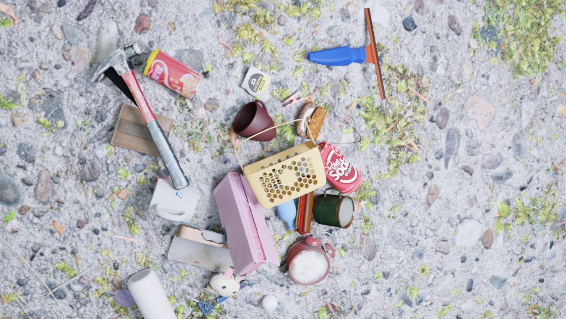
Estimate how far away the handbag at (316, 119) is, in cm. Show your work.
Edges: (299, 109), (359, 142)
Real span ≈ 17.9 cm
Apparent span = sqrt((359 - 299)^2 + (142 - 109)^2) = 68 px
Focal length ≈ 410 px
Depth = focal length * real span / apparent span = 410 * 17.9 / 68 = 107.9 cm
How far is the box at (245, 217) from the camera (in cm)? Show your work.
Edges: (228, 173), (256, 268)
Real span ≈ 23.5 cm
Apparent span = sqrt((256 - 228)^2 + (268 - 173)^2) = 99 px
Depth = focal length * real span / apparent span = 410 * 23.5 / 99 = 97.3 cm
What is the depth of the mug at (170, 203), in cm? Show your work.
Edges: (152, 193), (195, 207)
Real span ≈ 10.4 cm
Apparent span = sqrt((195 - 152)^2 + (207 - 193)^2) = 45 px
Depth = focal length * real span / apparent span = 410 * 10.4 / 45 = 94.8 cm
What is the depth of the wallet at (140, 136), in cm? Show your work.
Edges: (116, 120), (168, 136)
Real span ≈ 12.6 cm
Apparent span = sqrt((168 - 116)^2 + (136 - 120)^2) = 54 px
Depth = focal length * real span / apparent span = 410 * 12.6 / 54 = 95.7 cm
